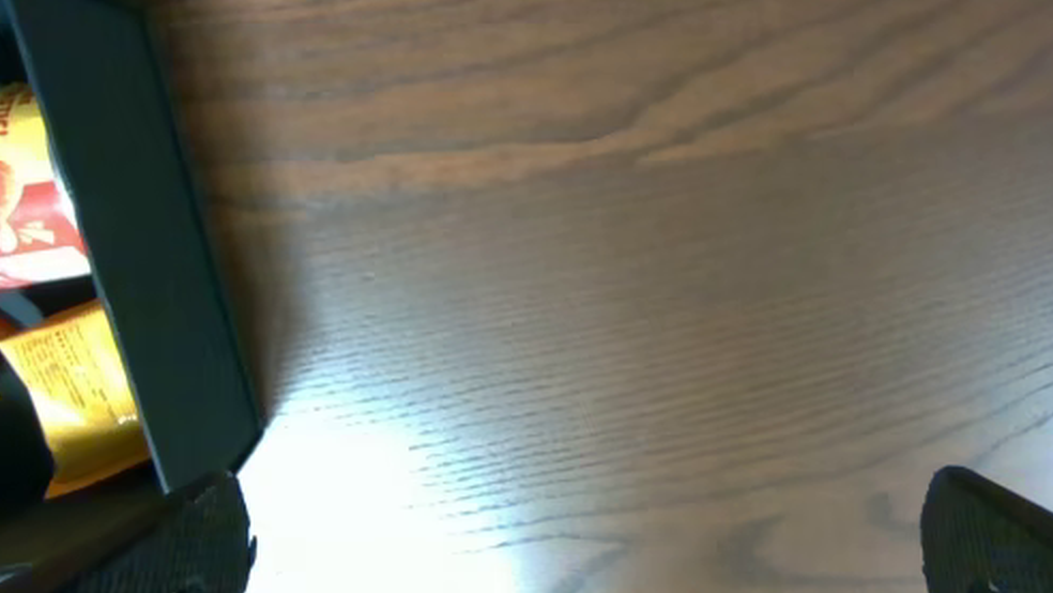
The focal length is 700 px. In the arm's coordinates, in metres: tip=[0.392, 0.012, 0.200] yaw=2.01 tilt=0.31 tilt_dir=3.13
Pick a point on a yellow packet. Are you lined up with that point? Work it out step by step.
Yellow packet: at (63, 358)
Where the gripper would land: (509, 276)
Offset right in the picture ≈ -0.149 m
Offset up in the picture ≈ -0.015 m
Picture right, in the arm's axes = (cos(yaw), sin(yaw)) = (cos(2.01), sin(2.01)) = (-0.425, 0.905)
Picture up, in the arm's axes = (-sin(yaw), cos(yaw)) = (-0.905, -0.425)
Move = offset right × picture right + offset up × picture up = -0.149 × (-0.425, 0.905) + (-0.015) × (-0.905, -0.425) = (0.077, -0.128) m
New position = tip + move = (0.392, 0.012) + (0.077, -0.128) = (0.469, -0.116) m
Length of the move = √(0.077² + (-0.128)²) = 0.149 m
Lined up (within 0.02 m)? 0.149 ≥ 0.02, so no
